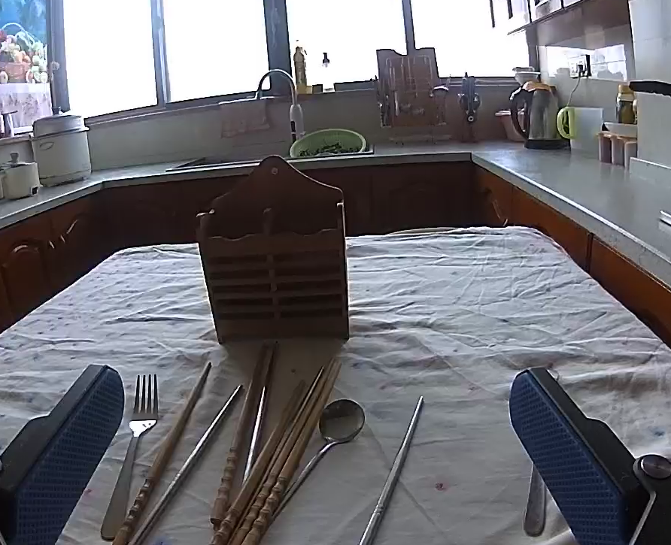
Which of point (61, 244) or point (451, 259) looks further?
point (61, 244)

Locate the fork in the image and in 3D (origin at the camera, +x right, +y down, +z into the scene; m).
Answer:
(132, 451), at (-0.150, 0.138, 0.307)

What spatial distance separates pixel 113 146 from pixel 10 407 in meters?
2.145

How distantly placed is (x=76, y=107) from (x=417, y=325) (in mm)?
2570

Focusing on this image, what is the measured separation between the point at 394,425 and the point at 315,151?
5.413 ft

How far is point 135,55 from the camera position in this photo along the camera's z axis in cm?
214.0

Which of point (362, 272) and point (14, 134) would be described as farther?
point (14, 134)

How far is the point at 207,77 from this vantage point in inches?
85.86

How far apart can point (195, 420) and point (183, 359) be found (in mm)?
103

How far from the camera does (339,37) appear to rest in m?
2.061

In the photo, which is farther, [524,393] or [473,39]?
[473,39]

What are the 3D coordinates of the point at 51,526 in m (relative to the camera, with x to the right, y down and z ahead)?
(-0.051, 0.048, 0.064)

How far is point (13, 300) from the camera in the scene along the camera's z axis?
114.0 cm

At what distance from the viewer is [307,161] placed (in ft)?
5.085

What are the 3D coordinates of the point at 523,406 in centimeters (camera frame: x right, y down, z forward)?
(4.4, 3.2, 10.0)

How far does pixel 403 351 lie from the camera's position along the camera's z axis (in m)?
0.432

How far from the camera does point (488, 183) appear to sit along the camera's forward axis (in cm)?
132.5

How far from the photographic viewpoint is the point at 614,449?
7.2 cm
